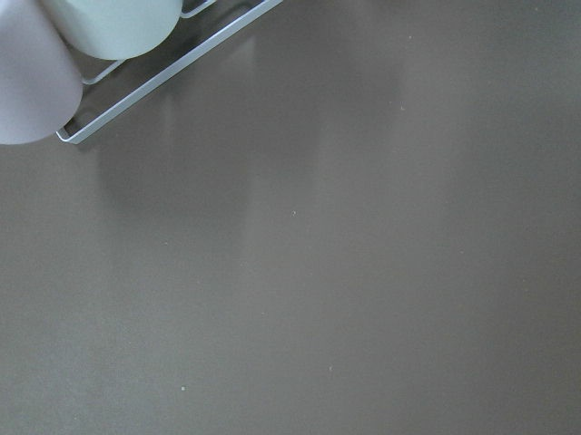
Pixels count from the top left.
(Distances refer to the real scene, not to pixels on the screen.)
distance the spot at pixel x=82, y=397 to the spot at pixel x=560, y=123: 42.7cm.
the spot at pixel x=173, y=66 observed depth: 31.7cm.
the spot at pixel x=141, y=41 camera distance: 23.1cm.
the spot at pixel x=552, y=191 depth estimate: 31.0cm.
